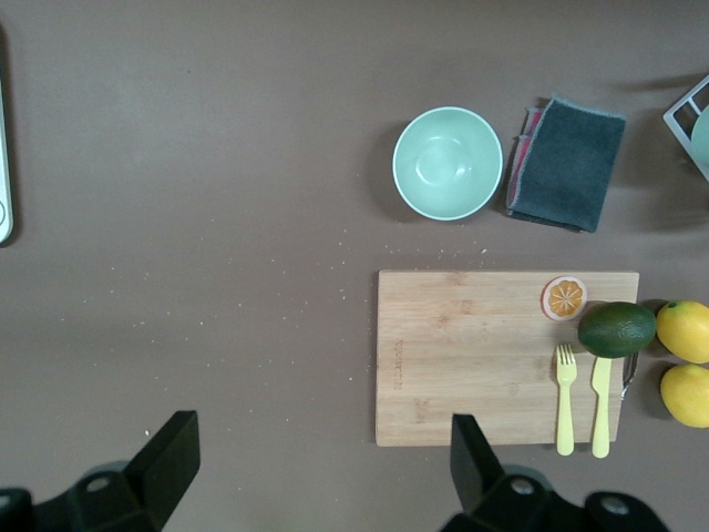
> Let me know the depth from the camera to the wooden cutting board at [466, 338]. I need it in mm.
~540 millimeters
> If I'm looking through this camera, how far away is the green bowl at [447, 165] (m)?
~0.499 meters
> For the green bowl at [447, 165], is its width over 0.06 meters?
yep
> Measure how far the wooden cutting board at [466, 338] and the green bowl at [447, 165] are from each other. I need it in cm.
~21.5 centimeters
